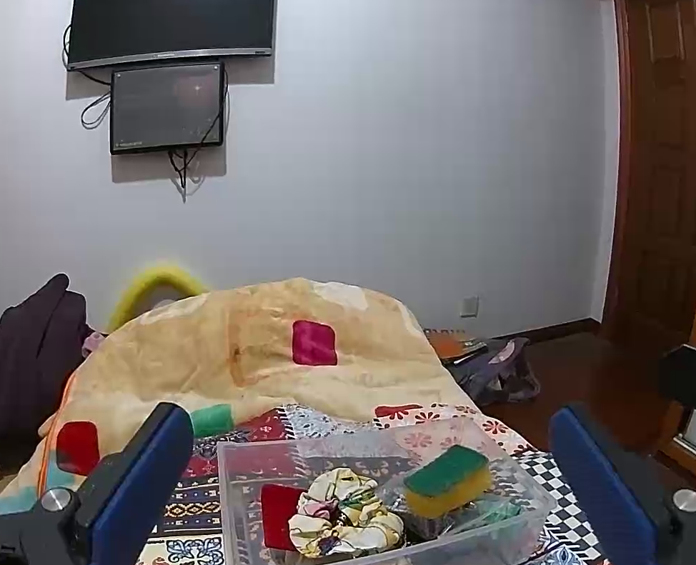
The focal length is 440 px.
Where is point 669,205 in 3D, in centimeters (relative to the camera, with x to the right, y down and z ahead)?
(150.7, -36.7, 164.1)

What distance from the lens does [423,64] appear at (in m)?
1.588

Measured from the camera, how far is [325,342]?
824 mm

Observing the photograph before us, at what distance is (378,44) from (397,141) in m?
0.398

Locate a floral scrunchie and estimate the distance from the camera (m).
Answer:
(344, 511), 0.310 m

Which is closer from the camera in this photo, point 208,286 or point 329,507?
point 329,507

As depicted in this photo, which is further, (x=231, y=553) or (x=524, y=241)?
(x=524, y=241)

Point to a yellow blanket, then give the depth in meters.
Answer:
[259,351], 0.776 meters

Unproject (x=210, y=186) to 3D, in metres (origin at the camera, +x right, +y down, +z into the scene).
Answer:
(-0.490, -0.337, 1.482)

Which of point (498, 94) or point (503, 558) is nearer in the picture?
point (503, 558)

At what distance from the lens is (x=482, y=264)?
191.6 centimetres

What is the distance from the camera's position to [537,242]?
1987mm

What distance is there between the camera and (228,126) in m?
1.442

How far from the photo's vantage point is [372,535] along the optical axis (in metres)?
0.280

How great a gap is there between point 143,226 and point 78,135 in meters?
0.421

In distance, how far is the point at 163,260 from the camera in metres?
1.496

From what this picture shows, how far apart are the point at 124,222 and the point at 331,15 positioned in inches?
42.11

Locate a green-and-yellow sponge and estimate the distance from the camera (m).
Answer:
(448,479), 0.294 m

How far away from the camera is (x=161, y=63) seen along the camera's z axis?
1.252m

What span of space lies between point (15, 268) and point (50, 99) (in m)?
0.627
